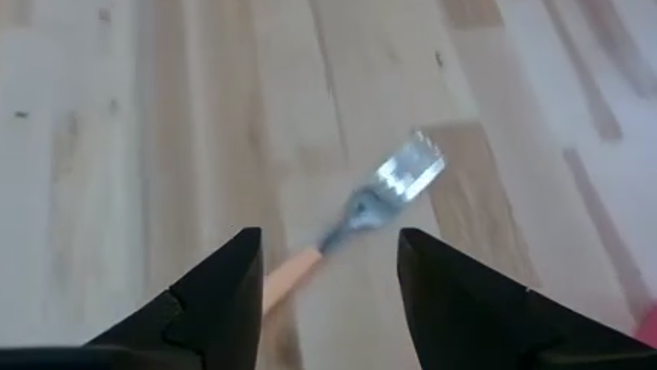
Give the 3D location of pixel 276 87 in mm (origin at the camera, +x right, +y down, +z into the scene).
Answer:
(-35, -63, 317)

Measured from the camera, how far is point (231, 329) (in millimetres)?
72

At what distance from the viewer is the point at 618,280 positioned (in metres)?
0.286

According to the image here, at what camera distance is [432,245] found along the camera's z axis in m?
0.096

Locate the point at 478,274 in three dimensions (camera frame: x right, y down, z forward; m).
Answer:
(0.024, 0.015, 0.083)

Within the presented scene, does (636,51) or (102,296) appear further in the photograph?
(636,51)

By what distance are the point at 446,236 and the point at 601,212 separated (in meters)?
0.095

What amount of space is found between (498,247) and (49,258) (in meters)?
0.249

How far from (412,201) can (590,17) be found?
20.4 centimetres

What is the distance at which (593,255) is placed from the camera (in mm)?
291

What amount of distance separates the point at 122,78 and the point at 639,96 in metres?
0.341

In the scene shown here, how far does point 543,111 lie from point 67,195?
299 mm

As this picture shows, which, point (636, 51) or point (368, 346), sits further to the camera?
point (636, 51)

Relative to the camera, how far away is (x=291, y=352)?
253mm

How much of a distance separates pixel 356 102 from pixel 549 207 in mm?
131

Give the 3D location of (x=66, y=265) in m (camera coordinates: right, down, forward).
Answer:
(-0.143, 0.044, 0.258)

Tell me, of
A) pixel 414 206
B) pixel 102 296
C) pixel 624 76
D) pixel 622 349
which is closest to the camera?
pixel 622 349

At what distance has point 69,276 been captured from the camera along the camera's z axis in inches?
10.06

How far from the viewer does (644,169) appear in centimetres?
31.7

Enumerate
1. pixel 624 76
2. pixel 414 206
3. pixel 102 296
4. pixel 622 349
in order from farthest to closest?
pixel 624 76, pixel 414 206, pixel 102 296, pixel 622 349

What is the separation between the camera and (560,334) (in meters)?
0.065

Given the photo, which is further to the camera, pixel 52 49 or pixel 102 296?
pixel 52 49

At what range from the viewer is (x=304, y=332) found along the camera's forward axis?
0.257 meters
